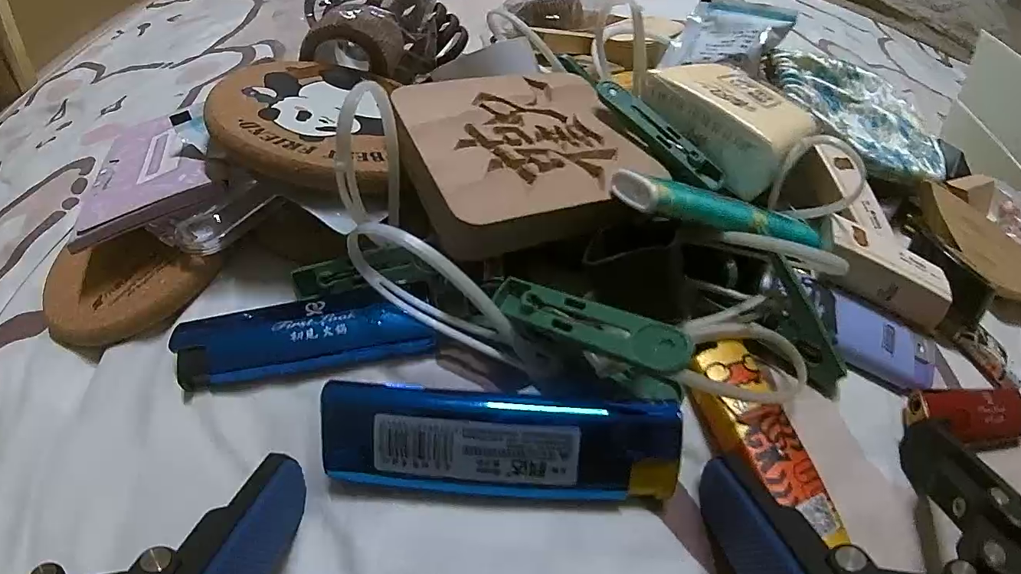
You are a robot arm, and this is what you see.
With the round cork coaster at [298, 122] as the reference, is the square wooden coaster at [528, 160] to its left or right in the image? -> right
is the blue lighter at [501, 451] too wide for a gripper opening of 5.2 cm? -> No
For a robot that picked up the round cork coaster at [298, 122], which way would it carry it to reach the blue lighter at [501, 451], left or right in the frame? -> right
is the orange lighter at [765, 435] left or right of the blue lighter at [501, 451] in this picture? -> right
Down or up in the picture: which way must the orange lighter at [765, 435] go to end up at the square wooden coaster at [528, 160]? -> up
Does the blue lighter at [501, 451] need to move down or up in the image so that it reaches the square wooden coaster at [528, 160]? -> up
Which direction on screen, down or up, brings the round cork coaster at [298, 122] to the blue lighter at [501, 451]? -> down
